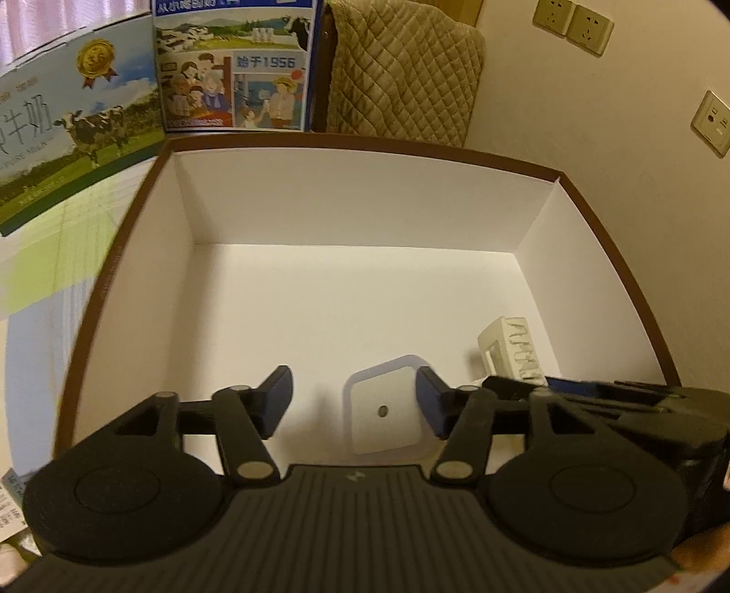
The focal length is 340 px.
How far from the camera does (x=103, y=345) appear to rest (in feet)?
0.43

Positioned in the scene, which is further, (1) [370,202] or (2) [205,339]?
(1) [370,202]

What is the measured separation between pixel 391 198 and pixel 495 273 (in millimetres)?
140

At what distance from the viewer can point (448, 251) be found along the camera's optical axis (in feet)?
1.11

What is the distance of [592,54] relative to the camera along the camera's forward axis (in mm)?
411

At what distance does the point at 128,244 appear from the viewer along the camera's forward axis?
0.525ft

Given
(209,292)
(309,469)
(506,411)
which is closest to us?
(309,469)

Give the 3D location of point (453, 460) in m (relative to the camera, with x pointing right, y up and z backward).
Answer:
(0.020, -0.036, -0.063)

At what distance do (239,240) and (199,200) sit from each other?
5.8 cm

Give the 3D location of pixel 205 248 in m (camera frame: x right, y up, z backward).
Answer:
(-0.142, 0.040, -0.295)

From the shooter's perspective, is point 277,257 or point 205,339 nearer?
point 205,339

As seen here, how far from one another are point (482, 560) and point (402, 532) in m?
0.01

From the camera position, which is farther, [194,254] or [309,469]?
[194,254]

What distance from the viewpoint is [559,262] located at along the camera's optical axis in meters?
0.28

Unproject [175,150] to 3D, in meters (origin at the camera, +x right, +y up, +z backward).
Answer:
(-0.136, 0.105, -0.214)

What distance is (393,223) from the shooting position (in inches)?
12.03

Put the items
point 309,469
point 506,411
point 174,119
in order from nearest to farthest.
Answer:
1. point 309,469
2. point 506,411
3. point 174,119

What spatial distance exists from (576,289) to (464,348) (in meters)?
0.12

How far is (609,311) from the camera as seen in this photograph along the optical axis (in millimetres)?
218

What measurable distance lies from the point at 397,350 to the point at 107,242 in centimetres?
30.9

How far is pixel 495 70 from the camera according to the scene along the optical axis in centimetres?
61.2

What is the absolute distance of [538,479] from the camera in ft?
0.17

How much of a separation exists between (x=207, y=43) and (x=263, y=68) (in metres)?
0.09
